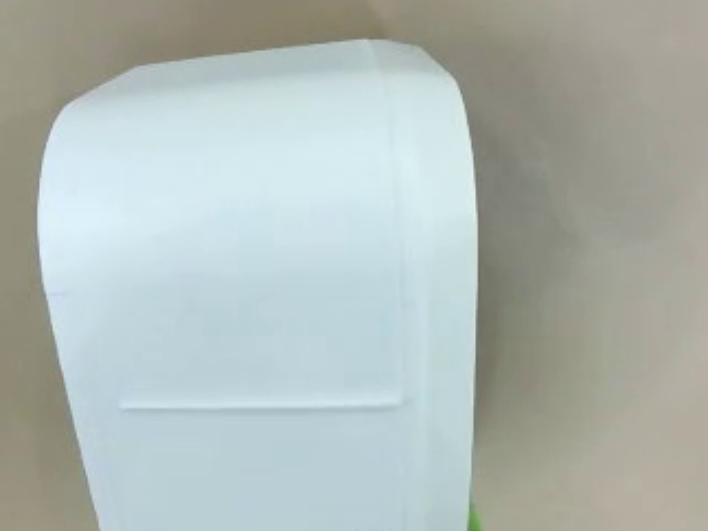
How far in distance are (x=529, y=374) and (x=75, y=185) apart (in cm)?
12.3

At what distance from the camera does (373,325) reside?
0.270 feet

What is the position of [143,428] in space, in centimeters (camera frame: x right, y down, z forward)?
(-2.4, 1.9, 8.7)

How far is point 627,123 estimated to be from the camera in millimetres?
157

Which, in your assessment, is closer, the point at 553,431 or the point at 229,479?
the point at 229,479

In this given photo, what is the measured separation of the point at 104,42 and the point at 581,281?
0.111m

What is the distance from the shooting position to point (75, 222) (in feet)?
0.262

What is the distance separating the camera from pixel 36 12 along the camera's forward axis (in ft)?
0.456

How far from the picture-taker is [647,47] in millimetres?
152

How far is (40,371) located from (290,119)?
112 millimetres

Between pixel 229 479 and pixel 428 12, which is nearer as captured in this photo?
pixel 229 479

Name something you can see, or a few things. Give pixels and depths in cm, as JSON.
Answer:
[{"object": "white box", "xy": [261, 398], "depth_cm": 8.5}]

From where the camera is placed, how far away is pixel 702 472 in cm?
19.2

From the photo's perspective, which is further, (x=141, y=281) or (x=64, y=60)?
(x=64, y=60)

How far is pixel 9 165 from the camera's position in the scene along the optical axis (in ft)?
0.489

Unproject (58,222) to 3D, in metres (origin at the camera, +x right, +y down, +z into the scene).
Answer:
(-0.031, -0.005, 0.080)

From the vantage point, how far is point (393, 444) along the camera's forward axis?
0.088 m

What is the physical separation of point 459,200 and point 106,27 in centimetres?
9.2
